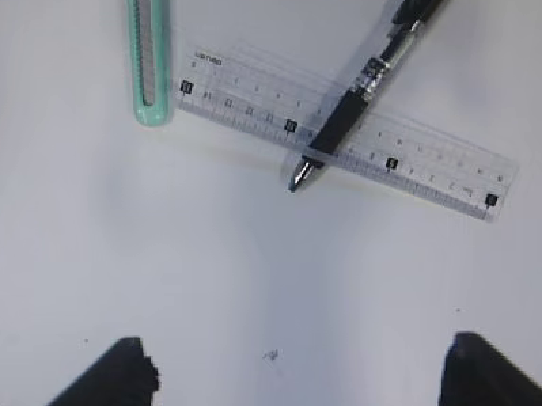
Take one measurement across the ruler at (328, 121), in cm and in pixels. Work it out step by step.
Real size: about 16.0 cm
Endpoints: (182, 67), (509, 189)
Apparent size = sqrt((509 - 182)^2 + (189 - 67)^2) = 349 px
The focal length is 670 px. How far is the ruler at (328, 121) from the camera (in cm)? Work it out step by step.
Depth = focal length * real size / apparent size = 670 * 16.0 / 349 = 30.7 cm
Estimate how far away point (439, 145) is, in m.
0.309
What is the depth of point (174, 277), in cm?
32.9
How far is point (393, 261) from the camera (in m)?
0.319
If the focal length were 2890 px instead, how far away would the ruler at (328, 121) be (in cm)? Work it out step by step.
Depth = focal length * real size / apparent size = 2890 * 16.0 / 349 = 132.5 cm
